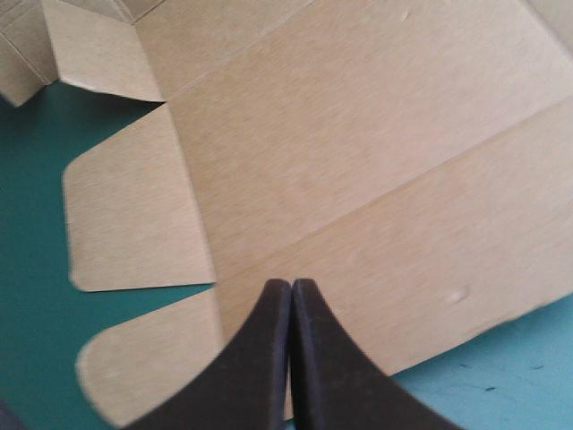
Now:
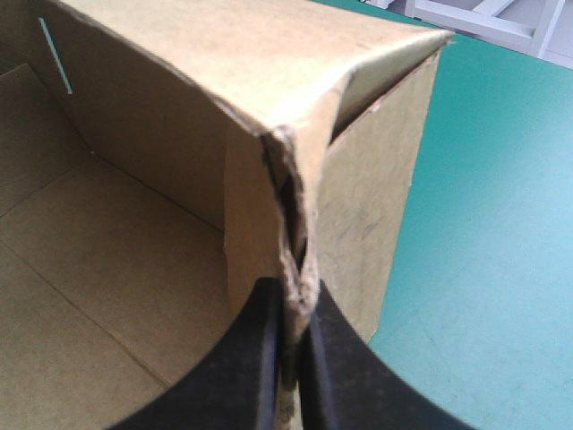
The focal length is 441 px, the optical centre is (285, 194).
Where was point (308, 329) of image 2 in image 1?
on the gripper
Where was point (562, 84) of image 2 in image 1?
out of view
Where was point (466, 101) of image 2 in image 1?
out of view
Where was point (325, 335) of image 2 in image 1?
on the gripper
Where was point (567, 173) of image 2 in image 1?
out of view
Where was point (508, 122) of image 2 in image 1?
out of view
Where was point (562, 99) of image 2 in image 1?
out of view
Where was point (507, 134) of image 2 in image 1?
out of view
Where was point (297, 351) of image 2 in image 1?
on the gripper
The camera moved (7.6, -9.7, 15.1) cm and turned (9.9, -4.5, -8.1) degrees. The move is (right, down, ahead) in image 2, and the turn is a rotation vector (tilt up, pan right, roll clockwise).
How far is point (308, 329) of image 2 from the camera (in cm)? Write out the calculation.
In image 1: it moves with the camera, so can't triangulate
Estimated depth ≈ 9.3 cm
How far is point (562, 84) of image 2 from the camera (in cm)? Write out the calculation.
In image 1: out of view, so can't triangulate
Estimated depth ≈ 44.7 cm
